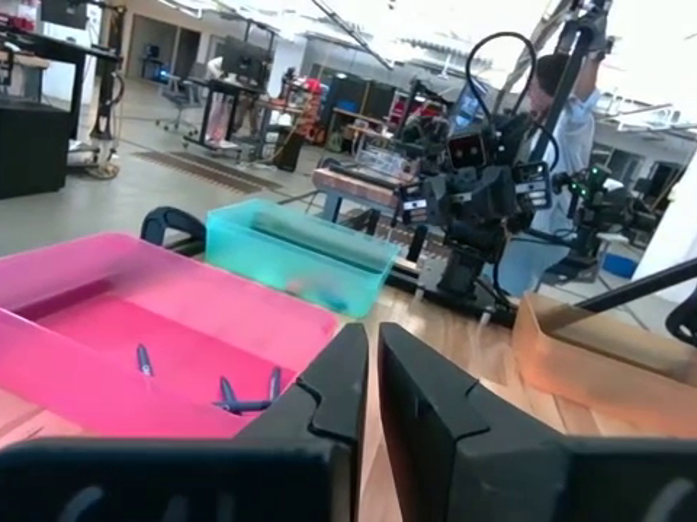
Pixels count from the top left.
Pixel (655, 83) has a depth from the camera of 165.4 in.
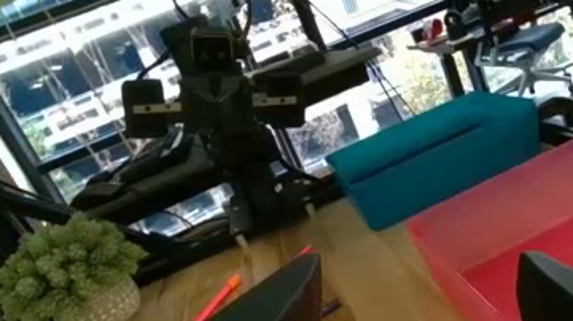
Pixel (59, 5) has a depth from the camera of 132.1 in.
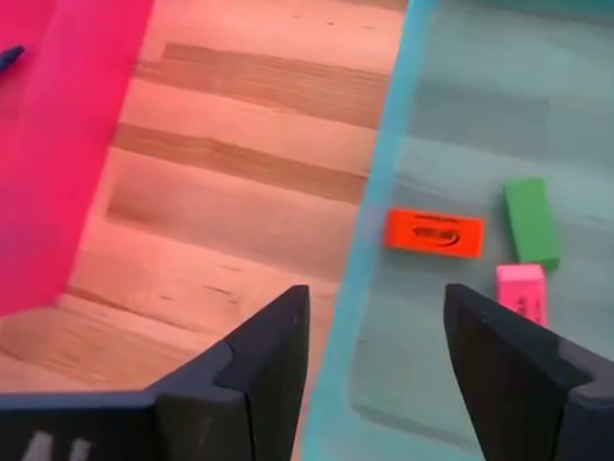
Pixel (201, 331) has a depth from the camera of 9.7 in.
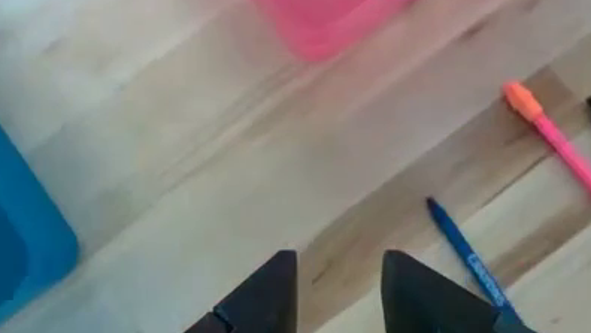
Pixel (503, 121) has a depth from the camera of 10.9 in.
